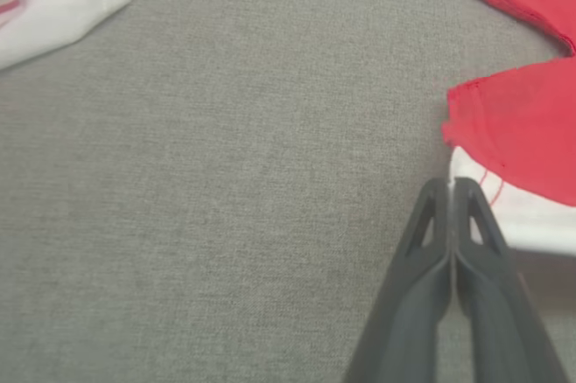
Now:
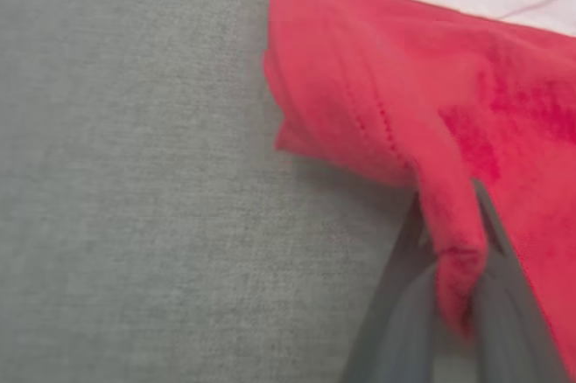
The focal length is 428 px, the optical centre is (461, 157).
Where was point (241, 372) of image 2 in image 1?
[398, 167]
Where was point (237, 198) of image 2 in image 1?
[387, 98]
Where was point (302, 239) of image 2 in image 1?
[420, 117]
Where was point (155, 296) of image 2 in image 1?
[357, 135]
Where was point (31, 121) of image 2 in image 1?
[286, 61]
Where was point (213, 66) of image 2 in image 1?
[365, 39]
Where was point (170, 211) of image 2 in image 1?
[357, 102]
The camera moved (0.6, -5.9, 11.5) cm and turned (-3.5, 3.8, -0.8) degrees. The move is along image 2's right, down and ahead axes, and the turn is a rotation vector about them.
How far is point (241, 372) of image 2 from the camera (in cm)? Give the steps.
Same point in image 1: (398, 167)
Lens distortion: small
With the camera's turn undone = (398, 167) rotated by (3.5, -3.8, 0.8) degrees = (369, 140)
Shift in y = 140 - 372 = -232 px
Pixels from centre = 140 - 157 = -17 px
Depth = (focal length * move down - pixels from centre * move ahead) / shift = (428 * (-5.9) - (-17) * 11.5) / (-232) = (-2525.2 - (-195.5)) / (-232) = -2329.7 / (-232) = 10.0 cm
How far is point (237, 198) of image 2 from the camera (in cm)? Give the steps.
Same point in image 1: (387, 98)
Lens distortion: small
With the camera's turn undone = (387, 98) rotated by (3.5, -3.8, 0.8) degrees = (357, 69)
Shift in y = 69 - 198 = -129 px
Pixels from centre = 69 - 157 = -88 px
Depth = (focal length * move down - pixels from centre * move ahead) / shift = (428 * (-5.9) - (-88) * 11.5) / (-129) = (-2525.2 - (-1012)) / (-129) = -1513.2 / (-129) = 11.7 cm
